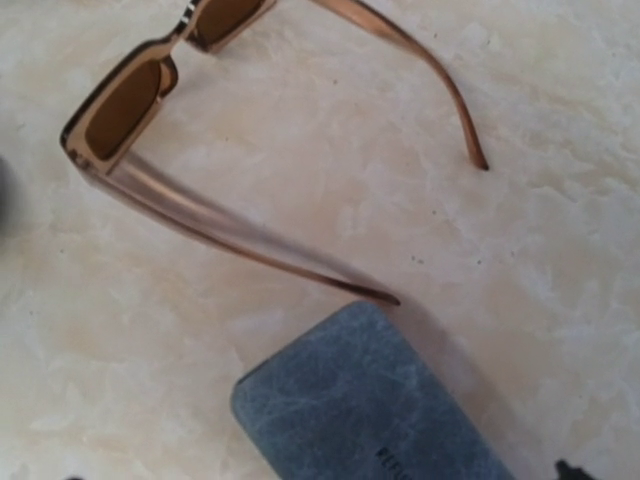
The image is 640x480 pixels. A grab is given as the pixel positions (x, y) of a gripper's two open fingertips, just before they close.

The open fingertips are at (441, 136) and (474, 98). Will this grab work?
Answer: Yes

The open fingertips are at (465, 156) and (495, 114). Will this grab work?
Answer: No

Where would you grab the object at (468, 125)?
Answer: [[416, 99], [499, 139]]

